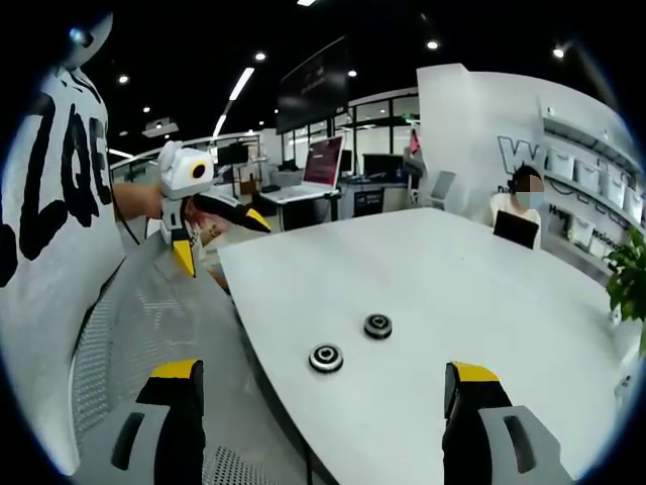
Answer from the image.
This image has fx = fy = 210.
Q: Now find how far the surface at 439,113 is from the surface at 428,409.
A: Around 277.5 cm, point to point.
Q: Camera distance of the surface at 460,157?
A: That's 182.6 cm.
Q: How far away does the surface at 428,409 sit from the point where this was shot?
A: Its depth is about 18.3 cm.
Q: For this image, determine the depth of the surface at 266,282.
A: I'd say 44.3 cm.
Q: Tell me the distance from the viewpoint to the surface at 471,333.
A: I'd say 28.4 cm.
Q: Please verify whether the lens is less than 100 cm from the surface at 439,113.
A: no
